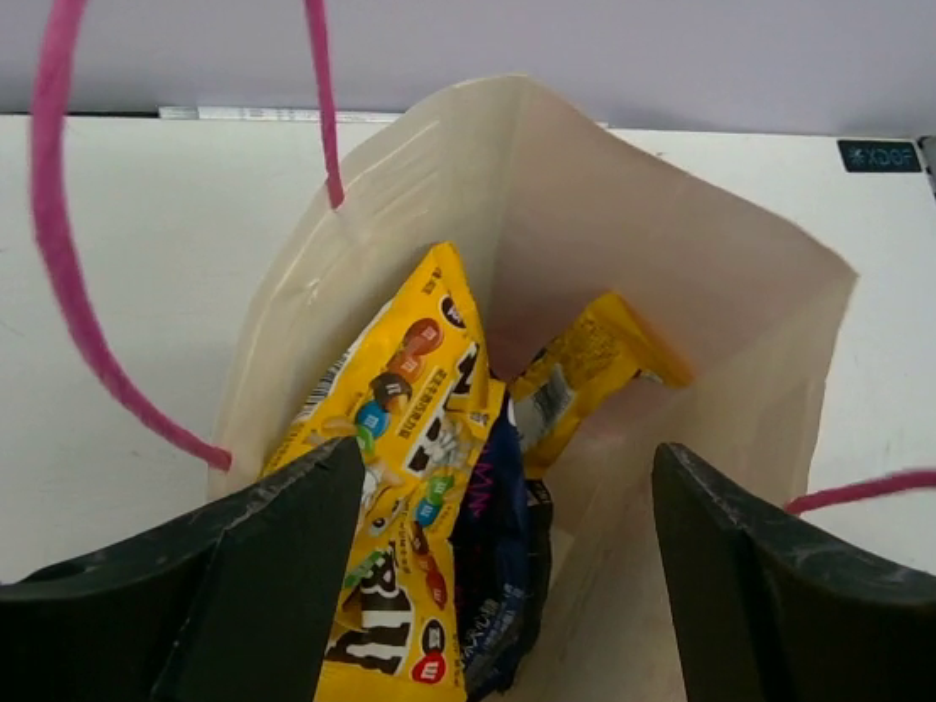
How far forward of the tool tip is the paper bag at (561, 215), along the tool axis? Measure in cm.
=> I'd say 11.2 centimetres.
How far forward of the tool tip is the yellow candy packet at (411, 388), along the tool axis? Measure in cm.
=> I'd say 5.6 centimetres.
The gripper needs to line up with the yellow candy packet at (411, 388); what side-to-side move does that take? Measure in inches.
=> It comes to 1.3 inches to the left.
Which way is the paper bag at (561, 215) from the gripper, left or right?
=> Right, I think.
